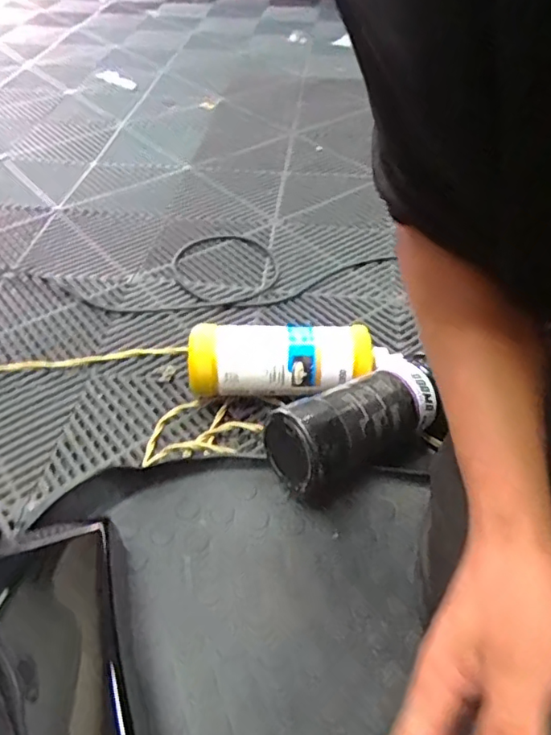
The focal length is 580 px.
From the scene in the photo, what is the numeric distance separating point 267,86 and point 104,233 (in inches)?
30.40

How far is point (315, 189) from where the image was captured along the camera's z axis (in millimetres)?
1096

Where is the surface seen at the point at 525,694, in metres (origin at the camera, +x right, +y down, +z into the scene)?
(0.103, 0.135, 0.242)

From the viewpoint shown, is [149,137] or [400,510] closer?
[400,510]

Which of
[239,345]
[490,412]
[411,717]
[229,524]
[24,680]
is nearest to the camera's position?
[411,717]

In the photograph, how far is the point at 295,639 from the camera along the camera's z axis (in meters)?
0.500

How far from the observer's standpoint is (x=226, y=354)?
2.108 ft

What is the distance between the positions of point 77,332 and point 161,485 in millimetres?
311

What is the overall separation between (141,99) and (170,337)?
898 mm

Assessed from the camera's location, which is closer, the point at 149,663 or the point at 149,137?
the point at 149,663

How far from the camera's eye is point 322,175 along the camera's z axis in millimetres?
1137

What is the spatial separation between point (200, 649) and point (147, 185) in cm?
87.9

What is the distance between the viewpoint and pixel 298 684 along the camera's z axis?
0.475 metres

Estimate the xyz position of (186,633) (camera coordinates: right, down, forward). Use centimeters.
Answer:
(-7.6, 22.6, 49.6)

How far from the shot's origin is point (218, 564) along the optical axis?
547mm

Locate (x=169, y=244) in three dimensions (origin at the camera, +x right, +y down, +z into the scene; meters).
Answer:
(-0.177, -0.205, 0.960)

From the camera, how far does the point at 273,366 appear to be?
25.50 inches

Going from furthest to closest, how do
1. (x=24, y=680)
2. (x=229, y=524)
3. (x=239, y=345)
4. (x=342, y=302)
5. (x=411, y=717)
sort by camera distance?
(x=342, y=302) → (x=239, y=345) → (x=229, y=524) → (x=24, y=680) → (x=411, y=717)

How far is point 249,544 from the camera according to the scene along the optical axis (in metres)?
0.562

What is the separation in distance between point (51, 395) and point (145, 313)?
18.0 centimetres

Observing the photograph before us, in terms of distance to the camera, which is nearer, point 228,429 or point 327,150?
point 228,429

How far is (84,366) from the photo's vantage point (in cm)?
75.3

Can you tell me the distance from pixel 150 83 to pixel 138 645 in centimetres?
138.6
